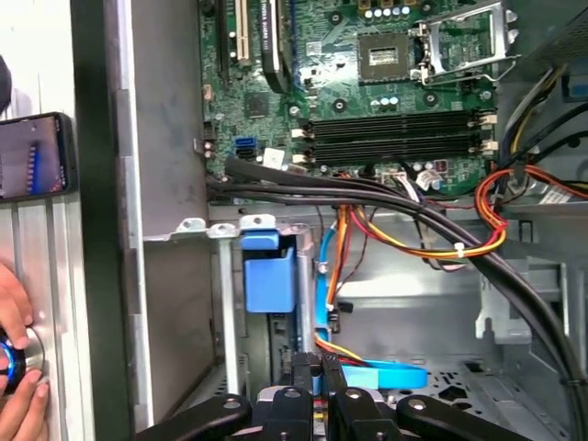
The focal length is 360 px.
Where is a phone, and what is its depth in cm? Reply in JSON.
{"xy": [38, 155], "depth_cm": 35.3}
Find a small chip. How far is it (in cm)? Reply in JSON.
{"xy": [255, 100], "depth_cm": 31.8}
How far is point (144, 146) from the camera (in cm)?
23.1
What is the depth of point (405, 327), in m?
0.324
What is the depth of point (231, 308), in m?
0.183
